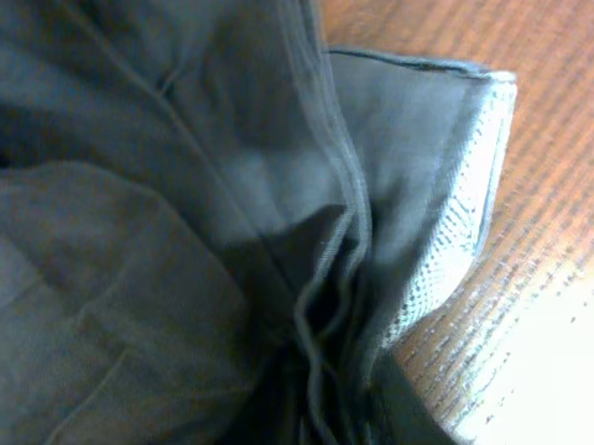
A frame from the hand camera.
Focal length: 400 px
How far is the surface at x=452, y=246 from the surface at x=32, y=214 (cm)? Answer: 10.5 cm
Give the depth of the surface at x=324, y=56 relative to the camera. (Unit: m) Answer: 0.102 m
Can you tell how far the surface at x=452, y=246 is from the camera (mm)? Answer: 90 mm
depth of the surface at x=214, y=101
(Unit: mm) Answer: 107 mm
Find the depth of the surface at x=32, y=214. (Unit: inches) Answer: 4.3 in
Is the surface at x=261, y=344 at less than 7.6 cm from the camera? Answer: no
